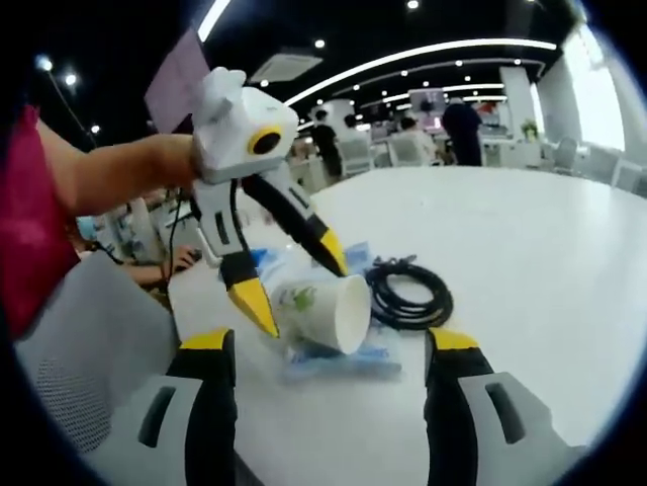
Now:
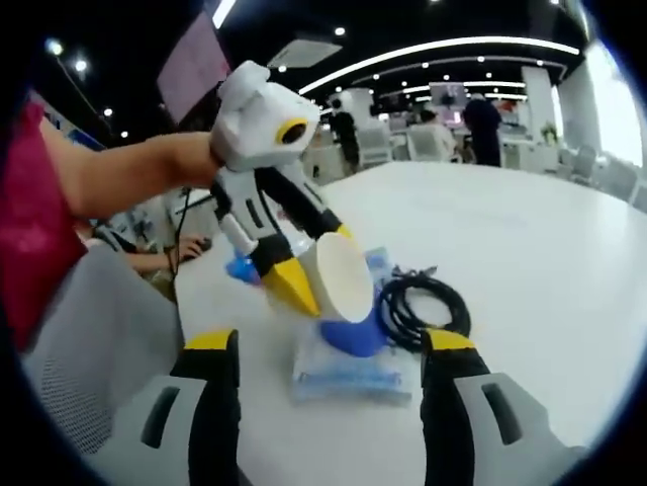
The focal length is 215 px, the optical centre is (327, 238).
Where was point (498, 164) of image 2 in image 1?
[479, 164]
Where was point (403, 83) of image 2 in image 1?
[383, 92]
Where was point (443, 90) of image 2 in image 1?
[422, 97]
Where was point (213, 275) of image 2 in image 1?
[206, 283]
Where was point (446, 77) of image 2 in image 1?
[425, 83]
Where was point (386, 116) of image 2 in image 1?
[368, 127]
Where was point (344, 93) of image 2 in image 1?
[325, 106]
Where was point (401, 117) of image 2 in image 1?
[382, 127]
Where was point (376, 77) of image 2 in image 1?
[356, 88]
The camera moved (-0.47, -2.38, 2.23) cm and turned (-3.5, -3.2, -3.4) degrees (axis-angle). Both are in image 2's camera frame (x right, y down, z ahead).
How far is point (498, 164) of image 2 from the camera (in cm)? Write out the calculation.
Same point in image 1: (479, 164)
Lens distortion: too large to triangulate
Depth ≈ 187.8 cm
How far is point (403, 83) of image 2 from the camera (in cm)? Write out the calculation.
Same point in image 1: (383, 92)
Lens distortion: too large to triangulate
Depth ≈ 424.5 cm
